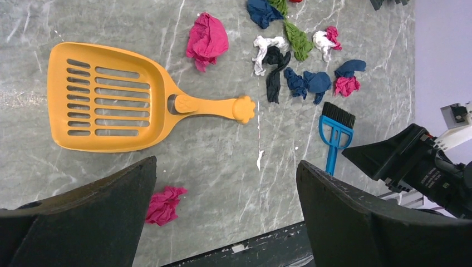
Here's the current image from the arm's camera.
teleop check: sideways distance from claw to the orange slotted plastic scoop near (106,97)? I need it in centimetres.
13.3 centimeters to the left
Along the direction of approach, how far does the orange slotted plastic scoop lie ahead of the tips? I need it in centimetres.
11.1 centimeters
